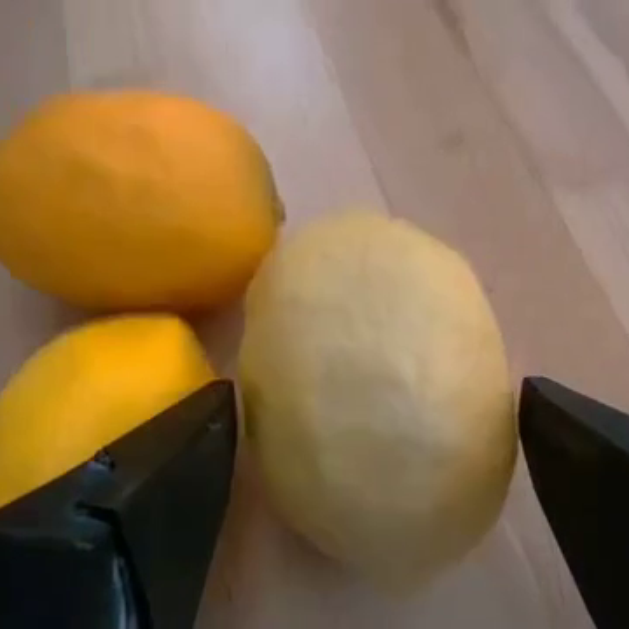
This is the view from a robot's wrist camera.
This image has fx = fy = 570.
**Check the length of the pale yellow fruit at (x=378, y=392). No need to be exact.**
7 cm.

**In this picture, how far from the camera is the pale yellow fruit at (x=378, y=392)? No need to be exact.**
9 cm.

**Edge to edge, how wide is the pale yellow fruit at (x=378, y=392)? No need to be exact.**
5 cm.

